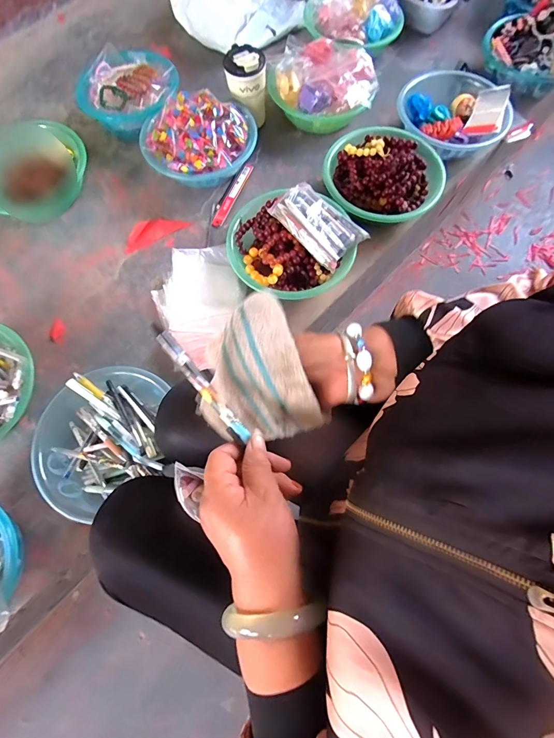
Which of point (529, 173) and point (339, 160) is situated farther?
point (529, 173)

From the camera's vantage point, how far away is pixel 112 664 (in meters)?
0.69

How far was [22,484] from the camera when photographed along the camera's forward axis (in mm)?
634

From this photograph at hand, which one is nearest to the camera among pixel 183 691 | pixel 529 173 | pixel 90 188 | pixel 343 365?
pixel 343 365

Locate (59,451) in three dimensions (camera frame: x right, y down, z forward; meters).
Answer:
(-0.345, 0.131, 0.576)

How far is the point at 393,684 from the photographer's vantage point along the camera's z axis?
17.4cm

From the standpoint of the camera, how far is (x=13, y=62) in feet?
3.38

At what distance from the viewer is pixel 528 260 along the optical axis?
3.117ft

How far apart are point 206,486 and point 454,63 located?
3.972ft

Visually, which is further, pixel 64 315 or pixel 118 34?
pixel 118 34

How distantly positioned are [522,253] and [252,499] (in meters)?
1.04

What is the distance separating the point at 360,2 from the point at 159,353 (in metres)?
0.94

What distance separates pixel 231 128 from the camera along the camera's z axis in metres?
0.74

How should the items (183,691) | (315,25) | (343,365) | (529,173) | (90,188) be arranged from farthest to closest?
(529,173) > (315,25) > (90,188) > (183,691) > (343,365)

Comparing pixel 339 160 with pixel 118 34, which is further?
pixel 118 34

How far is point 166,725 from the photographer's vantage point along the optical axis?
67.0 centimetres

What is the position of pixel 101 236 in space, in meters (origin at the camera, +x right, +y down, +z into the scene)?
(-0.377, -0.285, 0.780)

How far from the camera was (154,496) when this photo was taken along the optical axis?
42.7 cm

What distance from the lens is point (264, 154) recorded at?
84.7 cm

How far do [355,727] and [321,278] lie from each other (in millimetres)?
612

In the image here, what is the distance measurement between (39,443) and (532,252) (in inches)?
46.95

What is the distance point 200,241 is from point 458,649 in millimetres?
751

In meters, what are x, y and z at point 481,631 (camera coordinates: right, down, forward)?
(0.093, 0.120, 0.166)
